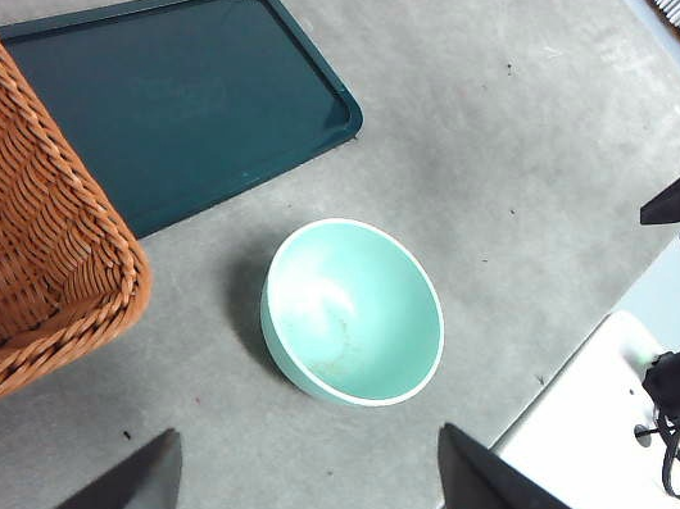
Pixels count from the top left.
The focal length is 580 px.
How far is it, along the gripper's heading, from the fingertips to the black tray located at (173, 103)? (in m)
That'd be 0.329 m.

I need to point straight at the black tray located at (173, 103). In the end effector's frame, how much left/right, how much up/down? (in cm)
It's 9.9 cm left and 5.9 cm up in the gripper's frame.

